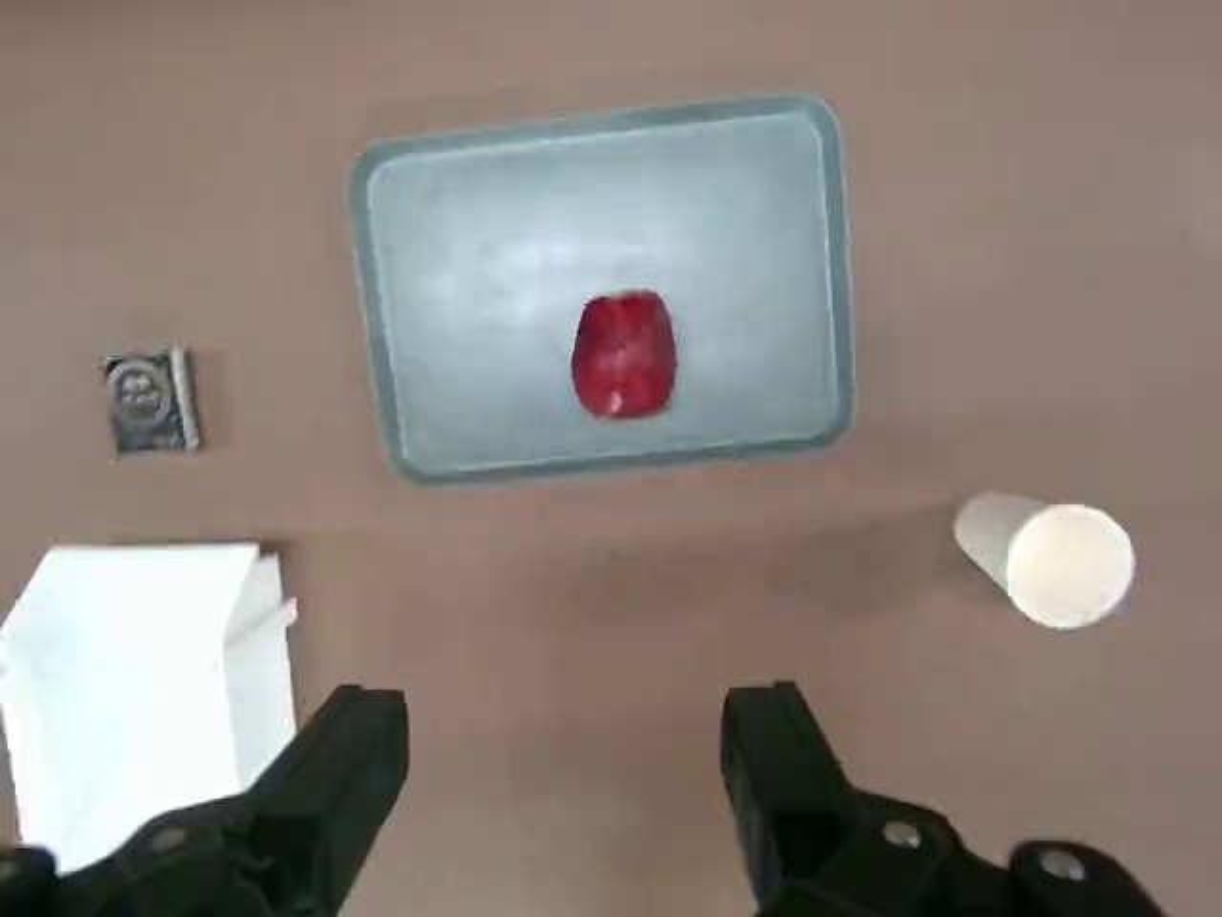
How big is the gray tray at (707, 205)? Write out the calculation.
True size ≈ 35.1 cm
Opposite edges: (366, 311), (847, 267)
Size in pixels = √((847 - 366)² + (311 - 267)²) = 483 px
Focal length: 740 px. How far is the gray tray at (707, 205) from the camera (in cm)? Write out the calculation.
Depth = focal length · true size / size in pixels = 740 · 35.1 / 483 = 53.8 cm
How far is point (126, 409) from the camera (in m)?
0.538
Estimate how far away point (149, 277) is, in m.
0.545
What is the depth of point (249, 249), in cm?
54.0
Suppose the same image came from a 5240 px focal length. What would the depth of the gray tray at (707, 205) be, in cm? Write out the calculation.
Depth = focal length · true size / size in pixels = 5240 · 35.1 / 483 = 380.8 cm
